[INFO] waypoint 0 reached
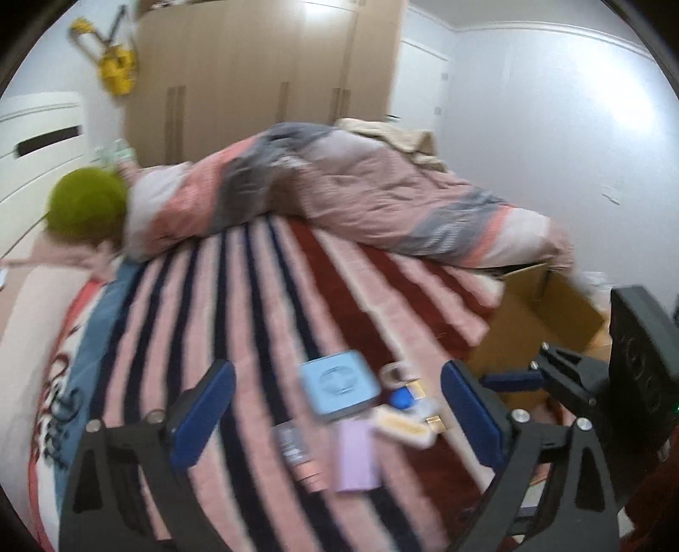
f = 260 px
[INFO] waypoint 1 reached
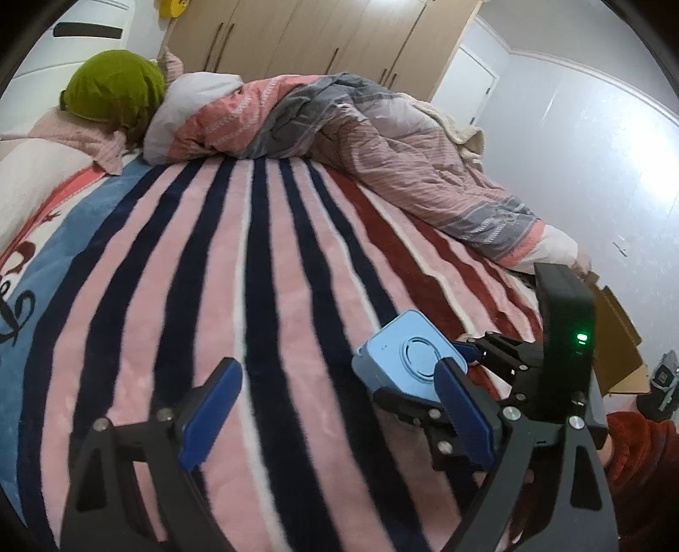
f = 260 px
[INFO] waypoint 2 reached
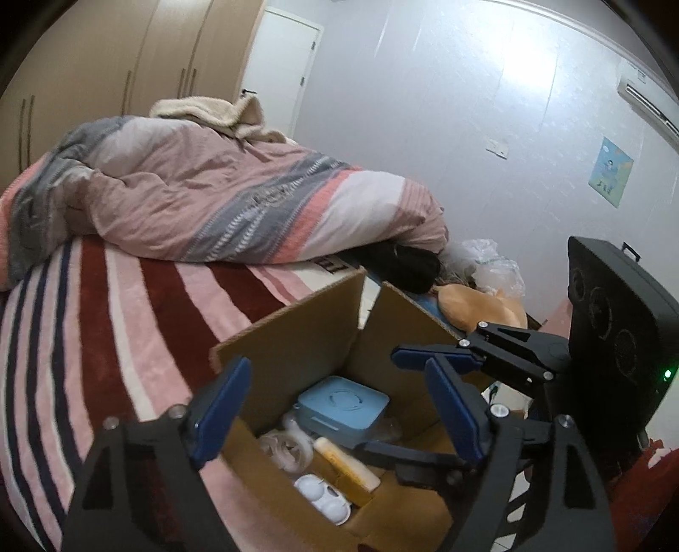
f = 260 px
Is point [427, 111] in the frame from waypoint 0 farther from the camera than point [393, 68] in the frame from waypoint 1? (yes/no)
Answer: yes
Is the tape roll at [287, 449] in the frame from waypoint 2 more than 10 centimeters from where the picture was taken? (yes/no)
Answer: yes
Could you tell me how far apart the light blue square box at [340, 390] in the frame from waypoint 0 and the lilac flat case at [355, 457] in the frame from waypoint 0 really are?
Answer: roughly 9 centimeters
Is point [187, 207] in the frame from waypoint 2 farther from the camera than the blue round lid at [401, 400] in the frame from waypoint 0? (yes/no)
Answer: yes
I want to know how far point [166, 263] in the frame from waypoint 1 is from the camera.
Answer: roughly 22 centimeters
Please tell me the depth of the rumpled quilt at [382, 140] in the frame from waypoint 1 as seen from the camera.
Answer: roughly 64 centimeters
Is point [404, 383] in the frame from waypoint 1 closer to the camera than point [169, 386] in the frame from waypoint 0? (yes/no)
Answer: yes
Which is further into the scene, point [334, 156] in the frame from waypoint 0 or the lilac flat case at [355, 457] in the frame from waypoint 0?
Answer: point [334, 156] in the frame from waypoint 0
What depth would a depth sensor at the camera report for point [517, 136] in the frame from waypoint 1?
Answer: roughly 187 centimeters
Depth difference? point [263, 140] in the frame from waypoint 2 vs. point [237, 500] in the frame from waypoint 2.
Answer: roughly 61 centimeters
